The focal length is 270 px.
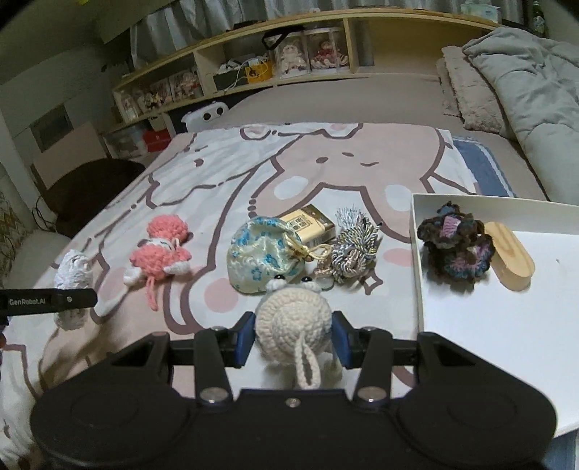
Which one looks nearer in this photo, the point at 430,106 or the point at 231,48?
the point at 430,106

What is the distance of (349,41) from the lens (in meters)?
0.785

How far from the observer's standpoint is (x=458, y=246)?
224mm

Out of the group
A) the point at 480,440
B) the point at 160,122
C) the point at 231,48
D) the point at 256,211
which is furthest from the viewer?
the point at 160,122

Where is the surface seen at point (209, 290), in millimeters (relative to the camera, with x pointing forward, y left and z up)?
(301, 99, -45)

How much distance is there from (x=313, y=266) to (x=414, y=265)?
0.115 meters

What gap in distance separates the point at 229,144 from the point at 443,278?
53.7 cm

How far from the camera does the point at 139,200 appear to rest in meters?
0.481

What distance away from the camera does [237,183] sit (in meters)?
0.459

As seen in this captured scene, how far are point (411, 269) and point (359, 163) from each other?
0.775 ft

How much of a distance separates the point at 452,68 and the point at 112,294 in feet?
3.282

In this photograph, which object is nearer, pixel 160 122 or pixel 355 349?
pixel 355 349

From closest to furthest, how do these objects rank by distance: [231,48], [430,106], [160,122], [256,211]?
1. [256,211]
2. [430,106]
3. [231,48]
4. [160,122]

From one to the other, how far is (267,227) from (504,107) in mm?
631

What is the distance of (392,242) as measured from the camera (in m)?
0.313

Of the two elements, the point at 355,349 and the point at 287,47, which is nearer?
the point at 355,349

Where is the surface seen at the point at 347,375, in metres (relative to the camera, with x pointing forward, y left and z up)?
(0.206, -0.044, -0.104)

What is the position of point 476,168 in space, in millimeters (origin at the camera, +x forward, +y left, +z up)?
(371, -310, 143)

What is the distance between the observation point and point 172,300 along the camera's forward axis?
0.295 meters

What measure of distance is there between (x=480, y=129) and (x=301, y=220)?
590mm

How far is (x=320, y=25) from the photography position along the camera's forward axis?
0.811m

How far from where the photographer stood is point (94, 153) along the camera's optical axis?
4.526 ft

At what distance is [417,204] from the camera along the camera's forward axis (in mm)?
291
